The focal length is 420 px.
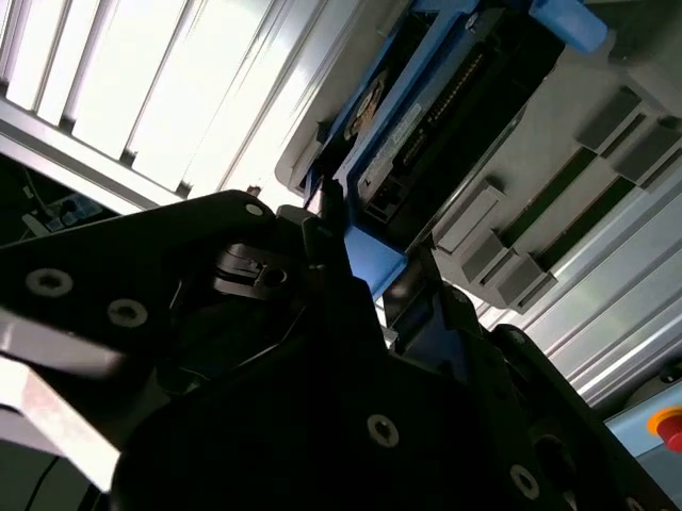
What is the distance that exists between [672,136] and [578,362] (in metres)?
0.20

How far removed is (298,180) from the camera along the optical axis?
25.1 cm

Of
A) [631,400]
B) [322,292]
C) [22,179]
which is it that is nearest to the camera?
[322,292]

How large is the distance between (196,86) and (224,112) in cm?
2.1

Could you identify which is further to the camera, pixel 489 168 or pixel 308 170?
pixel 489 168

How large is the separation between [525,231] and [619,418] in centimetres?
20.4

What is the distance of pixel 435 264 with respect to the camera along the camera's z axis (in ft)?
0.43

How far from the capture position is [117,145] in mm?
269

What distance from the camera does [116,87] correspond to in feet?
0.82

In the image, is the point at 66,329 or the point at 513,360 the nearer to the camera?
the point at 66,329

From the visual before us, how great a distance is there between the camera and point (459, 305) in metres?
0.11

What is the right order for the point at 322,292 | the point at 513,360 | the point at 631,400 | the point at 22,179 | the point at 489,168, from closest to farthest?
the point at 322,292 < the point at 513,360 < the point at 489,168 < the point at 631,400 < the point at 22,179

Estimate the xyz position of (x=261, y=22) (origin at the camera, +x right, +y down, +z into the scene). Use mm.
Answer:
(-44, -129, 234)

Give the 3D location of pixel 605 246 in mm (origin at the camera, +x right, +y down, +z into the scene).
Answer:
(197, -5, 308)

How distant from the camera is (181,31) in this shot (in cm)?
23.6

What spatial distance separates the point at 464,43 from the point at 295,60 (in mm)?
159

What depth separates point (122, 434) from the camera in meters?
0.06

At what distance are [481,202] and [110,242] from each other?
240 mm

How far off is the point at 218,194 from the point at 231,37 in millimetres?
172

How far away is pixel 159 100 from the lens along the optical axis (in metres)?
0.26

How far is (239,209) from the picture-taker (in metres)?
0.11

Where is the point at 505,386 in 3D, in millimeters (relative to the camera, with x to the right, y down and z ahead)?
(34, 27, 85)

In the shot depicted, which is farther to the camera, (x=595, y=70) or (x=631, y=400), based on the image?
(x=631, y=400)
